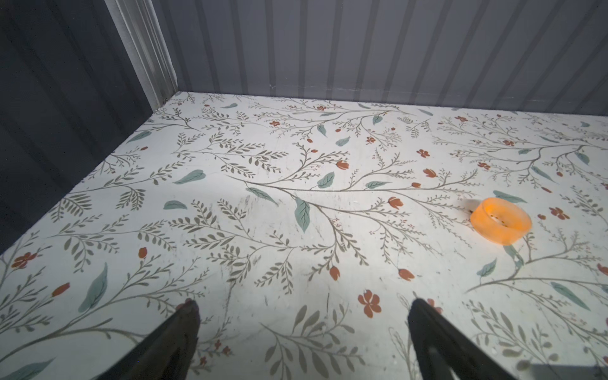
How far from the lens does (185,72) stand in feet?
1.350

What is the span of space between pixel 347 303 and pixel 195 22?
17.97 inches

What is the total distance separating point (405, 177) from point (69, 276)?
317mm

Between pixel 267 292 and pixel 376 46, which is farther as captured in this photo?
pixel 376 46

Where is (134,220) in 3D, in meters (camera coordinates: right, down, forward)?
(-0.154, 0.026, 0.193)

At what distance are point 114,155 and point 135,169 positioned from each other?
0.042 m

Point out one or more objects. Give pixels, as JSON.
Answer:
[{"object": "orange ring", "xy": [500, 221]}]

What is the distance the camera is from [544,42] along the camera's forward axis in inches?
14.34

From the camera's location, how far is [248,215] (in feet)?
0.667

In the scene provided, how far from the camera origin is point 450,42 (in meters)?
0.369

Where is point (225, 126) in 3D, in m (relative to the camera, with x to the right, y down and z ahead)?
(-0.115, -0.086, 0.310)

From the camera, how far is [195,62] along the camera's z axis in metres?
0.401

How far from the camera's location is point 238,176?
24.0cm

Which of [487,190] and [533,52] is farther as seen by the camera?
[533,52]

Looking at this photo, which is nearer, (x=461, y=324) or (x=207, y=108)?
(x=461, y=324)

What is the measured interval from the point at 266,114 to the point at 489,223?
12.10 inches

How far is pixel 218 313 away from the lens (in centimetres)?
14.5

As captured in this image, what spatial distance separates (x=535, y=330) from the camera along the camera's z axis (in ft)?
0.481
